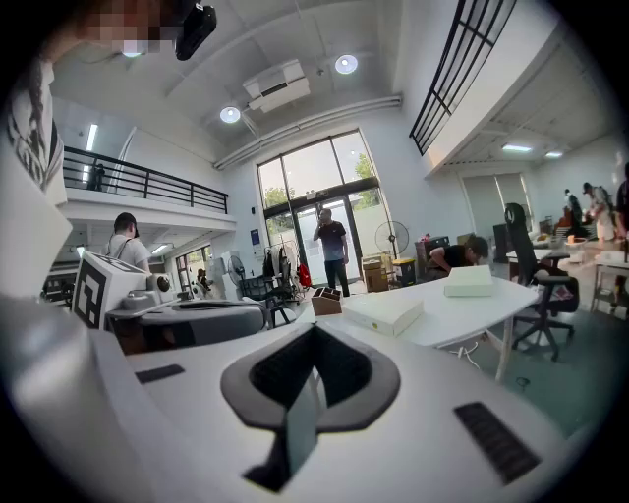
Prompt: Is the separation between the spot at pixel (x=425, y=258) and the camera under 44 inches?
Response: No.

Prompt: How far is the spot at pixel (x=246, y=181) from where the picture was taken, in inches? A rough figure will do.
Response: 170

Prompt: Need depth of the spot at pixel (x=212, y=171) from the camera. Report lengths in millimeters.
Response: 4006

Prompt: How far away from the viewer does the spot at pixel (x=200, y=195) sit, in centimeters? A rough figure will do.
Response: 349

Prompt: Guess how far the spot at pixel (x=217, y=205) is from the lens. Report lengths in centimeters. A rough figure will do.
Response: 412

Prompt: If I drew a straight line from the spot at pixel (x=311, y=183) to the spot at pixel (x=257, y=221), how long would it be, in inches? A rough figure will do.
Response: 77

